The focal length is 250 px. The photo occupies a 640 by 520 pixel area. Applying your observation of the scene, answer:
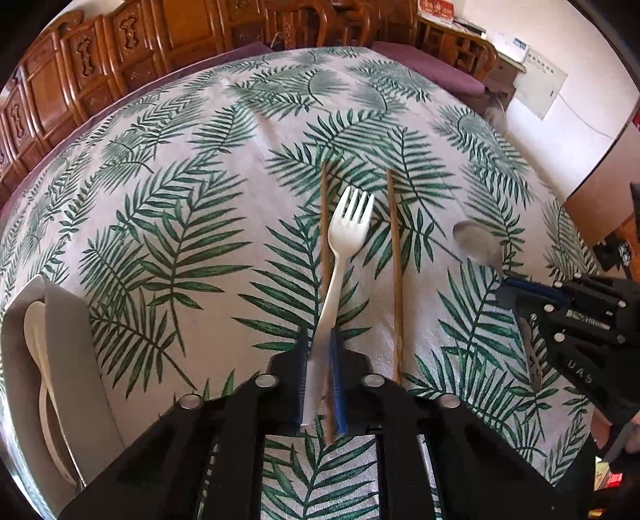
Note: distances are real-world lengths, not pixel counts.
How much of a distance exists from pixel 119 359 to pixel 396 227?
8.97 inches

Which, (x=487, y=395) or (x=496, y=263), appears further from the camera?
(x=496, y=263)

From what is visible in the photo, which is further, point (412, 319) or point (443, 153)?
point (443, 153)

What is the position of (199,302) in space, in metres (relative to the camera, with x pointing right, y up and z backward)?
(-0.079, -0.020, -0.147)

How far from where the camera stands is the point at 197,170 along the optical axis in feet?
0.64

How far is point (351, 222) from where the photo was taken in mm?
172

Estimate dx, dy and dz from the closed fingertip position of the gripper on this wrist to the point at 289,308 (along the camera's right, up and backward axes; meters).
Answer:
(-0.018, 0.013, -0.018)

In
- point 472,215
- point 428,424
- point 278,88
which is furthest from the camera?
point 278,88

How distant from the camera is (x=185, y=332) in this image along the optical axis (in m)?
0.14

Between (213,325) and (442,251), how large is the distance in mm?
170

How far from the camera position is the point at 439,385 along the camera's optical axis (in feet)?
0.43

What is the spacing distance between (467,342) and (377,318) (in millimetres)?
69

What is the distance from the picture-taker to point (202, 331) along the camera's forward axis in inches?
5.49

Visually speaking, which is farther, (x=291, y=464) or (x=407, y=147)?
(x=407, y=147)

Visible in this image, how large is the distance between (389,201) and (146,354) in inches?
8.42

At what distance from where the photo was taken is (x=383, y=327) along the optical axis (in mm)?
146

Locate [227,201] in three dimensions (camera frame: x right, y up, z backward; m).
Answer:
(-0.074, 0.056, -0.180)

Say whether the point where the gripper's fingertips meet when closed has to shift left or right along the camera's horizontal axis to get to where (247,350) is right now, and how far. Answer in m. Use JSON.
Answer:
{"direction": "left", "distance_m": 0.043}

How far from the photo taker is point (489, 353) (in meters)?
0.14

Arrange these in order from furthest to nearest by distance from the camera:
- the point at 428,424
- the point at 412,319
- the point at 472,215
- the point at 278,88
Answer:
the point at 278,88 → the point at 472,215 → the point at 412,319 → the point at 428,424

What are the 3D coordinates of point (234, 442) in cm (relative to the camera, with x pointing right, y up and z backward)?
(-2.2, -4.4, -5.0)

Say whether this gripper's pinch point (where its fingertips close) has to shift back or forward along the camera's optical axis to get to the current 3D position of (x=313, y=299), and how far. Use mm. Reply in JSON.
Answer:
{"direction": "forward", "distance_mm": 21}

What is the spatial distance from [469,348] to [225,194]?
218 millimetres

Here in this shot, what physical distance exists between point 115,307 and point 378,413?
0.19 meters

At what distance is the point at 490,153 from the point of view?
24.0 centimetres

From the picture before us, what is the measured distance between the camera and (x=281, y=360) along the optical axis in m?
0.09

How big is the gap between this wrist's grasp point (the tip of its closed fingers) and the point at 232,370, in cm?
5.7
